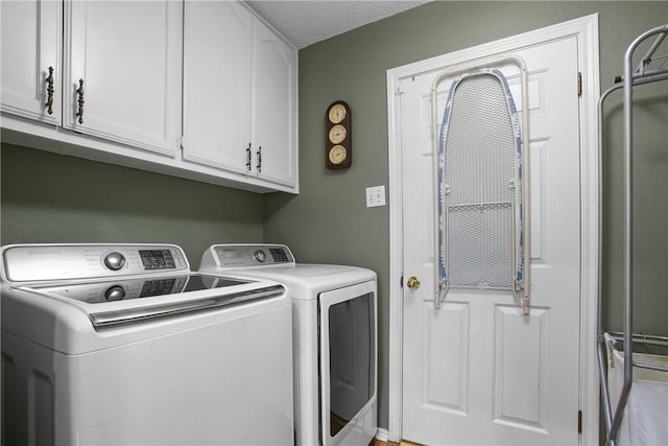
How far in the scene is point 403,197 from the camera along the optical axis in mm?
1846

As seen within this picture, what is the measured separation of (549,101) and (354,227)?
118 cm

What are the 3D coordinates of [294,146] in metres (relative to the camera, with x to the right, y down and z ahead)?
(-0.26, -0.52, 2.15)

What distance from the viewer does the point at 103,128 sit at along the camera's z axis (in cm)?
113

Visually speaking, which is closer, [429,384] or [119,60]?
[119,60]

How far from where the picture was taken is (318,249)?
6.89 ft

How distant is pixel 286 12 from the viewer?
1.83 m

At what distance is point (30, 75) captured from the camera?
0.96 m

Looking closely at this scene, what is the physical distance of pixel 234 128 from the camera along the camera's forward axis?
5.46ft

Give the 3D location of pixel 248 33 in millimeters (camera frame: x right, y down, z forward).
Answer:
(-473, -1052, 1766)

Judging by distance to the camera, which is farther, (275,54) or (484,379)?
(275,54)

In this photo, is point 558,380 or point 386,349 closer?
point 558,380

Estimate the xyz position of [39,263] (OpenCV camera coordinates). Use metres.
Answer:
(-0.99, 0.14, 1.06)

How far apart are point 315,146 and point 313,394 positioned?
4.85 feet

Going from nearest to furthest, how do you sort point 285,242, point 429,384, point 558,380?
point 558,380, point 429,384, point 285,242

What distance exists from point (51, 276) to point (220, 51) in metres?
1.22

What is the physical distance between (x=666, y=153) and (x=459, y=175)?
31.0 inches

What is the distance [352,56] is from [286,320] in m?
1.68

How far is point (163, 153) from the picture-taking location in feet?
4.39

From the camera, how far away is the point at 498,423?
5.16 feet

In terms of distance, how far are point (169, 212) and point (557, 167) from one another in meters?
1.97

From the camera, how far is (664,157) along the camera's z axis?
4.23ft

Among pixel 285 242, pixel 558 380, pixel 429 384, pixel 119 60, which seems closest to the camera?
pixel 119 60
